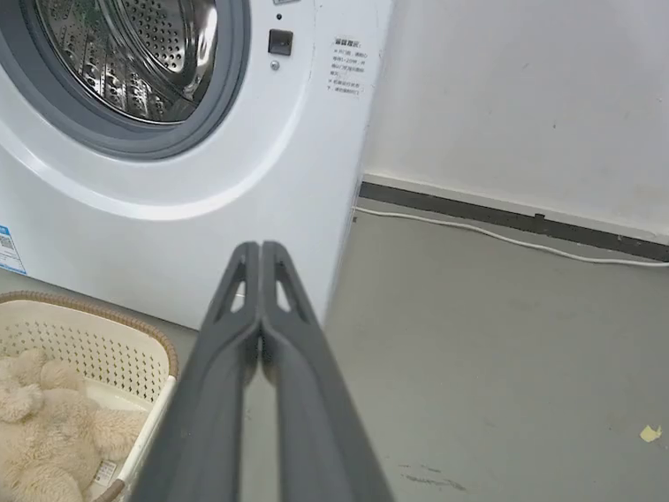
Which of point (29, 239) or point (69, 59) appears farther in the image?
point (29, 239)

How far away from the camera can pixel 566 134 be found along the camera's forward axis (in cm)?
93.4

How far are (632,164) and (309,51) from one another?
0.82m

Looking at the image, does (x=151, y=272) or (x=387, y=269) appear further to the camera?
(x=387, y=269)

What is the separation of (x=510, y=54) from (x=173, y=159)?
678 millimetres

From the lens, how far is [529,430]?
2.280 ft

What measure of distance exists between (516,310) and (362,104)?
2.031 ft

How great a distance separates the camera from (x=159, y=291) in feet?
2.07

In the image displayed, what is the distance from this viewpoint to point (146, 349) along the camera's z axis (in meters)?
0.53

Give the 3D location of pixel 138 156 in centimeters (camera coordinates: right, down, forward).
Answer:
(-24.5, -11.9, 50.9)

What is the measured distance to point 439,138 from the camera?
0.98 meters

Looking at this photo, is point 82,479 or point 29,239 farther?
point 29,239

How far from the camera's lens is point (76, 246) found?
606 mm

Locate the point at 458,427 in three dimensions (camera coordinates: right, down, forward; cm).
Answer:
(17.4, 25.3, 67.9)

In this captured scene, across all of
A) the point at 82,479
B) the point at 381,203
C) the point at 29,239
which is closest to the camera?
the point at 82,479

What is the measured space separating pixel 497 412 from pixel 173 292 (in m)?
0.52

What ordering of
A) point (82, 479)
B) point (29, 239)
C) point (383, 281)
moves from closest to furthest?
1. point (82, 479)
2. point (29, 239)
3. point (383, 281)

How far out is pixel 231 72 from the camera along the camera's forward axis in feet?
1.38

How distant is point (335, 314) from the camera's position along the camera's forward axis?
80.4cm

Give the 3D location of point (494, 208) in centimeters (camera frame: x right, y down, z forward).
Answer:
(35.4, -9.9, 106.0)

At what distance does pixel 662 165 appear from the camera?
3.088 feet

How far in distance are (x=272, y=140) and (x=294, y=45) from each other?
0.329ft

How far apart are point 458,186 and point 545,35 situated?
337mm
